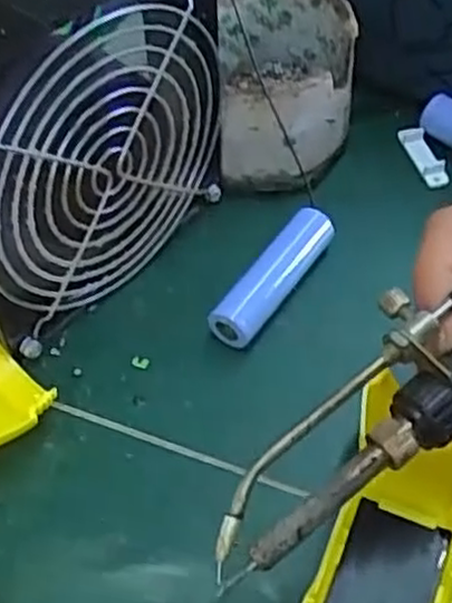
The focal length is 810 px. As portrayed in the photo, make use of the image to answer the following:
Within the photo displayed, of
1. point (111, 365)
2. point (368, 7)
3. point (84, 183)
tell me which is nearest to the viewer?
point (84, 183)

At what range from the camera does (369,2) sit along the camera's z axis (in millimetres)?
362

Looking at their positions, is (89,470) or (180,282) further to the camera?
(180,282)

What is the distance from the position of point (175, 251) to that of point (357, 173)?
91 mm

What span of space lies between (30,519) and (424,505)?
0.131 metres

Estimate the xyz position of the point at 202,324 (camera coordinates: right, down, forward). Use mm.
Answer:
(-9, 9, 319)

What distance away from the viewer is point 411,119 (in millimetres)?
381

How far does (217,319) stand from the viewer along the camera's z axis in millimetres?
300

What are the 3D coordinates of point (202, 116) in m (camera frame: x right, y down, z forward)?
(-0.009, -0.069, 0.307)

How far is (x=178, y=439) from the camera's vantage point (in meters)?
0.286

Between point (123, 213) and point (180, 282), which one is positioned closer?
point (123, 213)

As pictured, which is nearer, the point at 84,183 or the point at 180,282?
the point at 84,183

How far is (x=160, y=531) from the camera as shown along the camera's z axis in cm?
26.3

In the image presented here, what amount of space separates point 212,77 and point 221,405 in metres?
0.120

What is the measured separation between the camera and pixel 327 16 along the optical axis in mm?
357

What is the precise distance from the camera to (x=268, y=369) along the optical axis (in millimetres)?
305

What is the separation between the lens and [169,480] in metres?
0.274

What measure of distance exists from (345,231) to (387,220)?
2.1 cm

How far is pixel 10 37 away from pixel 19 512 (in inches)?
6.01

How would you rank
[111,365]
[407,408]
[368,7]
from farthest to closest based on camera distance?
1. [368,7]
2. [111,365]
3. [407,408]

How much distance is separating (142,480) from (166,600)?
4.2 cm

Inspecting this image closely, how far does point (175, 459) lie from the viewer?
28.0 cm

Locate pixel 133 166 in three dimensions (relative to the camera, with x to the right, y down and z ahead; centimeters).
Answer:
(-3.3, -4.8, 29.1)
